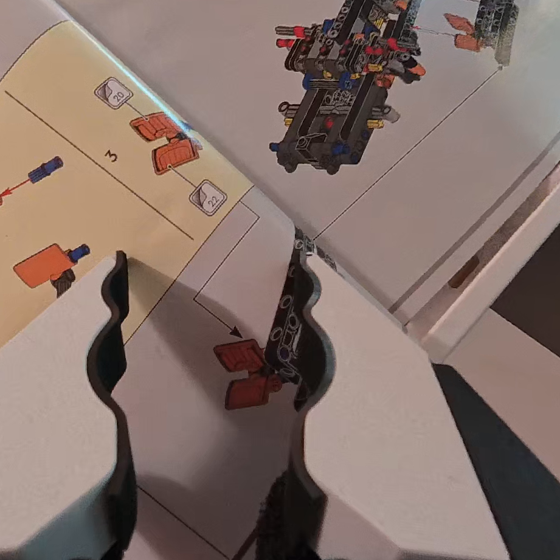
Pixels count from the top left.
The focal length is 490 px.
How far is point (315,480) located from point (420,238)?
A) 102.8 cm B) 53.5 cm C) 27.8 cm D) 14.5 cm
D)
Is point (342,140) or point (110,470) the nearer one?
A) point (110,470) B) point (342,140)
A)
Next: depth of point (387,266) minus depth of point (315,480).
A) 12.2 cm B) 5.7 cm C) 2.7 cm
A)
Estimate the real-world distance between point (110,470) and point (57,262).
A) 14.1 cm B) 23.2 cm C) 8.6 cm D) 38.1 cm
C)
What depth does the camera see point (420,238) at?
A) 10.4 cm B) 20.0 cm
B)
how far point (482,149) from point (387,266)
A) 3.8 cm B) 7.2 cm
B)
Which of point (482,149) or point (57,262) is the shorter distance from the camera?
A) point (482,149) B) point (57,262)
B)
